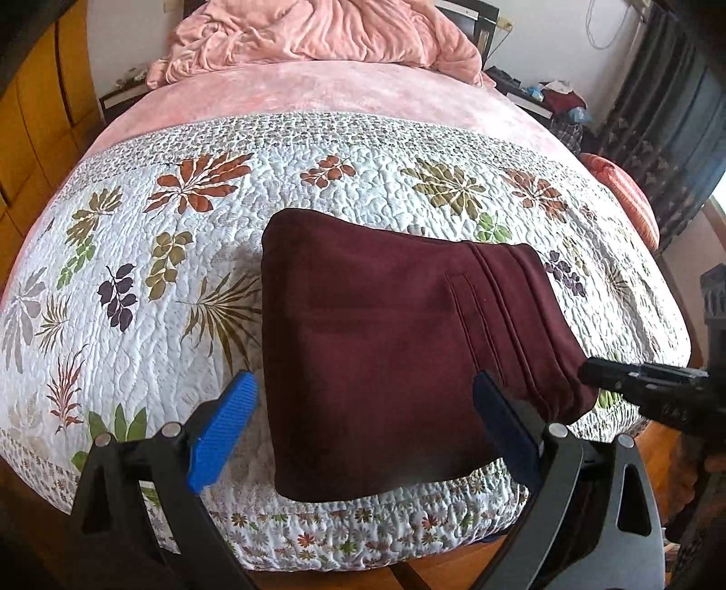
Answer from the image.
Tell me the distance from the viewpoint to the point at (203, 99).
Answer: approx. 0.523 metres
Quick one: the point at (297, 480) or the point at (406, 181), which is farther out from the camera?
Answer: the point at (406, 181)
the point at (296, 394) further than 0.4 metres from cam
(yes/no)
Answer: no
